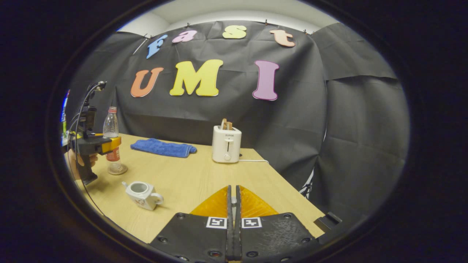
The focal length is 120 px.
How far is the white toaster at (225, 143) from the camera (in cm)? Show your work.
Actual size ≈ 12.5 cm
Edges: (212, 143), (240, 145)
Apparent size = √((240 - 212)² + (145 - 143)²) = 28 px
Distance from the camera = focal length × actual size / apparent size = 120 × 12.5 / 28 = 53.6 cm
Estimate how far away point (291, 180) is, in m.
0.752
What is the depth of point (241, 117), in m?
0.708
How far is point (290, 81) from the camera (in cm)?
58.6
